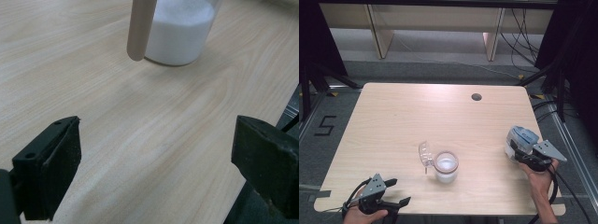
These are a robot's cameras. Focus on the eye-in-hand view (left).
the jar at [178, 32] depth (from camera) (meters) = 0.18
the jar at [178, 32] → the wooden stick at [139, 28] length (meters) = 0.05
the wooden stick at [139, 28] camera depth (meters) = 0.15
